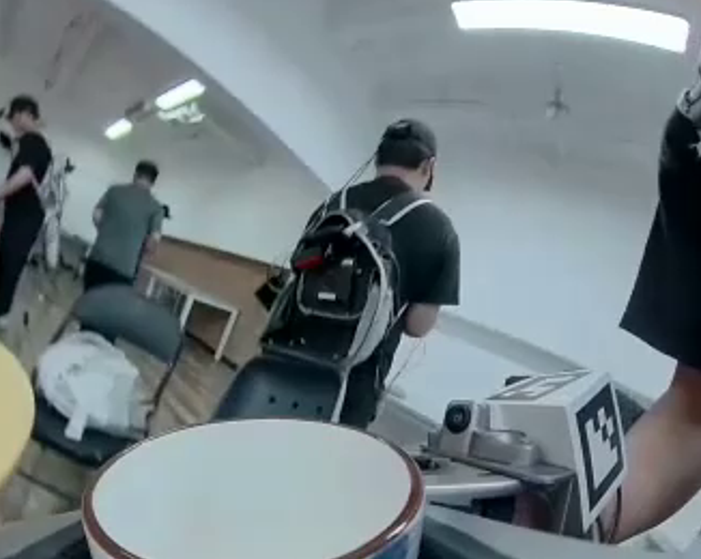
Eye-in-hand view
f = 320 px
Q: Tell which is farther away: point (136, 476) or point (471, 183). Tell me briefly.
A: My answer is point (471, 183).
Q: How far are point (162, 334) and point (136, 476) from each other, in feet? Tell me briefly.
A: About 3.5 feet.
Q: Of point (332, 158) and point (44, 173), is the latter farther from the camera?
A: No.
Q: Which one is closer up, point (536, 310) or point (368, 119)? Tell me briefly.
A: The nearer one is point (536, 310).
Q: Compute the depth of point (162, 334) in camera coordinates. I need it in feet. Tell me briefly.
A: Depth: 3.2 feet.
